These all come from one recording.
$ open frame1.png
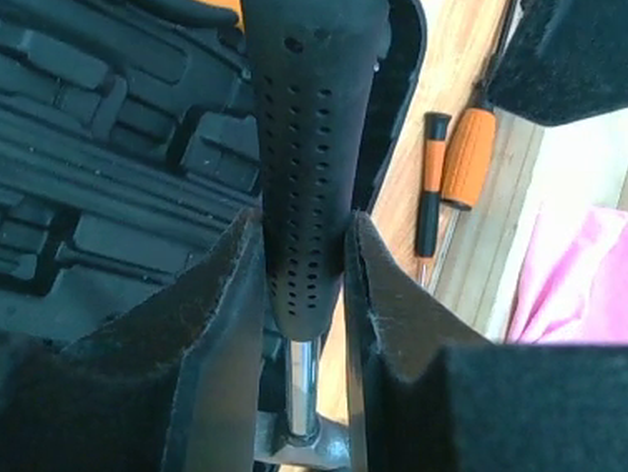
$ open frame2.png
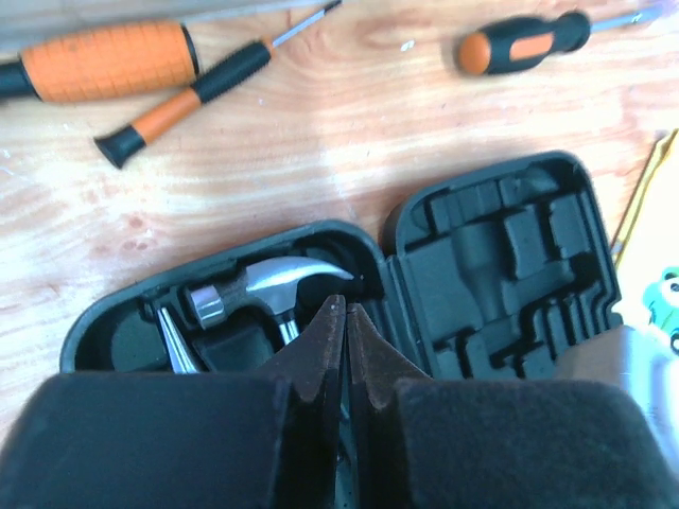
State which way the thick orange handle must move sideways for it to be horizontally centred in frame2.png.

right

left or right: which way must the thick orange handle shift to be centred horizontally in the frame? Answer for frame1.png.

left

